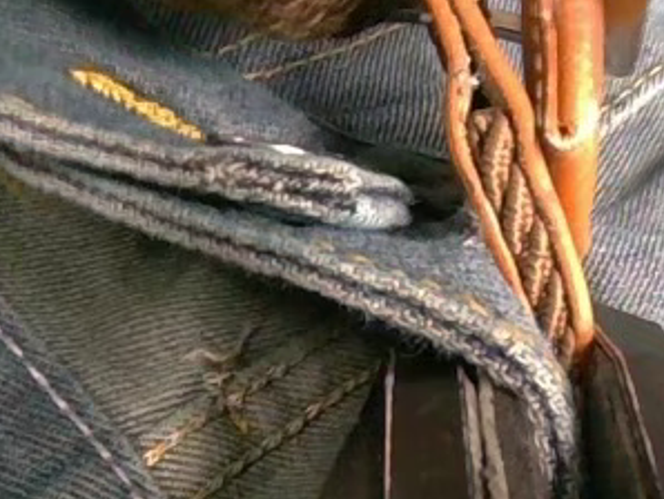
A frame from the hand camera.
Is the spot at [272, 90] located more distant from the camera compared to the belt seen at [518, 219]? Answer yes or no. yes
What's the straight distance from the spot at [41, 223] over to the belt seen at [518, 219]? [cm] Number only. 5.7
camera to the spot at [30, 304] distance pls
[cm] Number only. 10.3
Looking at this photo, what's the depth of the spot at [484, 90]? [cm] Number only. 8.1
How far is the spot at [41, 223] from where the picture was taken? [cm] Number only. 10.6
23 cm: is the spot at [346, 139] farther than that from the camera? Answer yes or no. no
